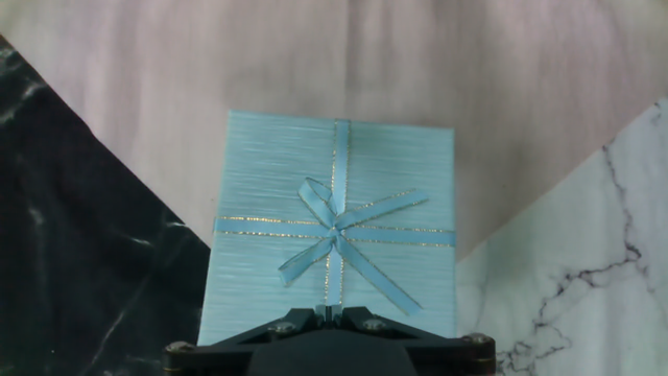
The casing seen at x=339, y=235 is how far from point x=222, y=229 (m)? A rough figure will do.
about 0.07 m
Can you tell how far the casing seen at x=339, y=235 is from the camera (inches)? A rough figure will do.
about 12 in
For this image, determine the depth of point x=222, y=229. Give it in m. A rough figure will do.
about 0.29 m
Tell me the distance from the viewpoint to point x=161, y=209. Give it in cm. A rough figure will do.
about 37 cm
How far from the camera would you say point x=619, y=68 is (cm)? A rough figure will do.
about 41 cm
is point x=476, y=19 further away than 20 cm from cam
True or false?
true
